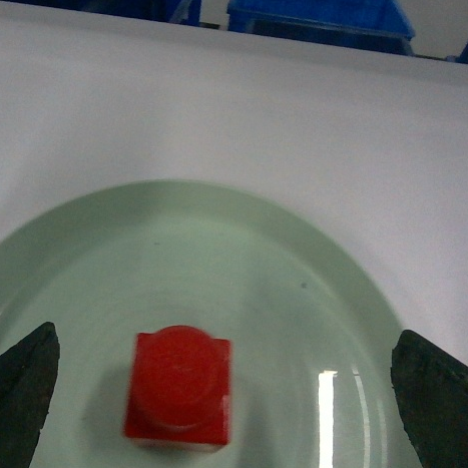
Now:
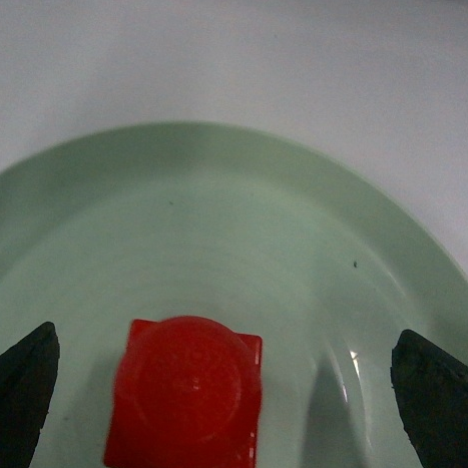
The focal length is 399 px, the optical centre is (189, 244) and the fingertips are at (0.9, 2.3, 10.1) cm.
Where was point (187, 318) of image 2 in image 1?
[177, 327]
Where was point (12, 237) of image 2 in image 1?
[28, 278]
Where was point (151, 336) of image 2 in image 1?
[155, 342]
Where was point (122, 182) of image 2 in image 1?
[115, 229]
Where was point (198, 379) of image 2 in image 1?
[186, 365]
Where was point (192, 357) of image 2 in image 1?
[182, 351]
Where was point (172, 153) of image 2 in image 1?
[152, 204]
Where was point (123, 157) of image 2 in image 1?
[114, 209]
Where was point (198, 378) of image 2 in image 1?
[186, 364]
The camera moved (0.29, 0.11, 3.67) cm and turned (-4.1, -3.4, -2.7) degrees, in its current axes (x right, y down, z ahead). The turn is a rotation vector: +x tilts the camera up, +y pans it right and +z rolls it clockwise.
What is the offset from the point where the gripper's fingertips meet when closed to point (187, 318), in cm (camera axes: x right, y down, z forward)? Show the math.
In image 1: (177, 327)
Lens distortion: small
Without the rotation = (177, 327) rotated by (4.1, 3.4, 2.7) degrees = (198, 297)
Disparity in y = 297 - 318 = -21 px
Pixels from centre = 297 - 244 = 53 px
Depth = (focal length · move down - pixels from centre · move ahead) / disparity = (399 · 0.11 - 53 · 3.67) / (-21) = (43.89 - 194.51) / (-21) = -150.62 / (-21) = 7.2 cm
Right of the camera = (x - centre x) · depth / focal length = (187 - 189) · 7.2 / 399 = 0.0 cm
Down from the camera = (y - centre y) · depth / focal length = (318 - 244) · 7.2 / 399 = 1.3 cm
From the fingertips = (right, down, depth) - fingertips = (0.0, 1.3, 7.2) - (0.9, 2.3, 10.1) = (-0.9, -1.0, -2.9) cm
Between the fingers? no
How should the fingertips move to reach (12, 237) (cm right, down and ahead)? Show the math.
In image 1: (28, 278)
Lens distortion: small
Without the rotation = (28, 278) rotated by (4.1, 3.4, 2.7) degrees = (55, 242)
Disparity in x = 55 - 12 = 43 px
Pixels from centre = 55 - 189 = -134 px
Depth = (focal length · move right - pixels from centre · move ahead) / disparity = (399 · 0.29 - (-134) · 3.67) / 43 = (115.71 - (-491.78)) / 43 = 607.49 / 43 = 14.1 cm
Right of the camera = (x - centre x) · depth / focal length = (12 - 189) · 14.1 / 399 = -6.3 cm
Down from the camera = (y - centre y) · depth / focal length = (237 - 244) · 14.1 / 399 = -0.2 cm
From the fingertips = (right, down, depth) - fingertips = (-6.3, -0.2, 14.1) - (0.9, 2.3, 10.1) = (-7.2, -2.5, 4.0) cm
Between the fingers? no
